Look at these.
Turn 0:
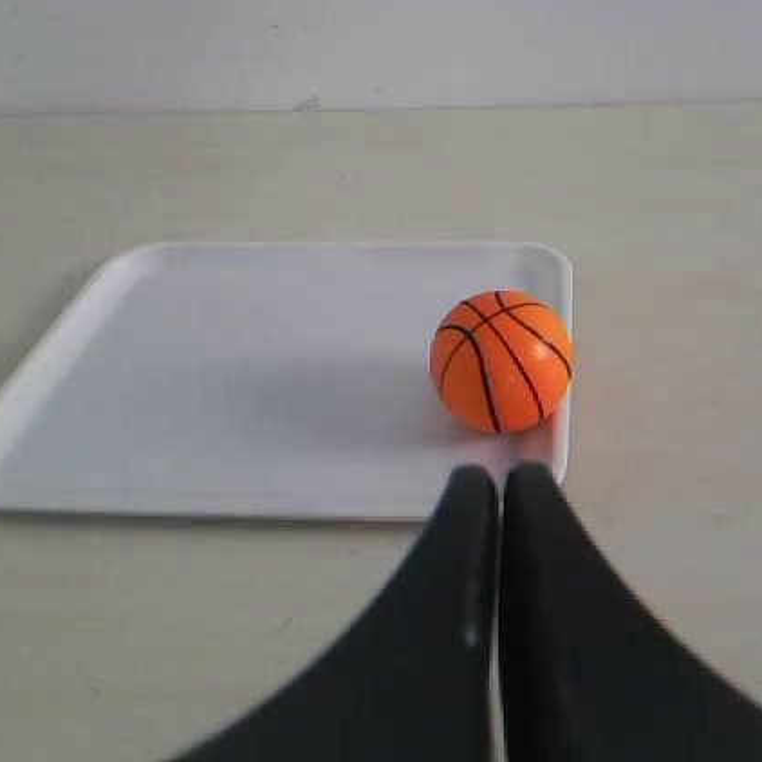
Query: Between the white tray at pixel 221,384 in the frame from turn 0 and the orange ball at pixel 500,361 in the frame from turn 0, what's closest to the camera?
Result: the orange ball
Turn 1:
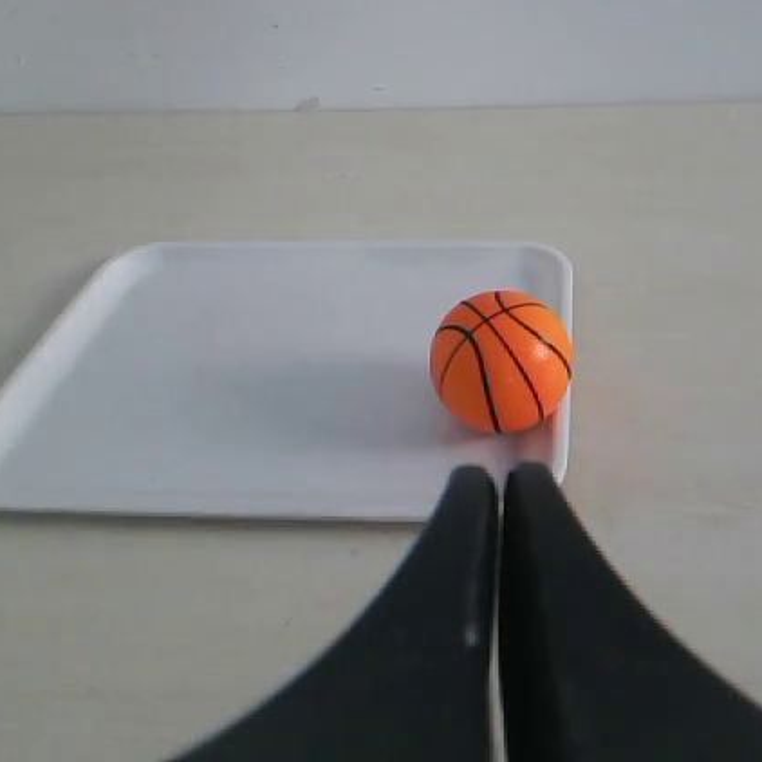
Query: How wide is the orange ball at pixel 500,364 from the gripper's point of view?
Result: about 5.8 centimetres
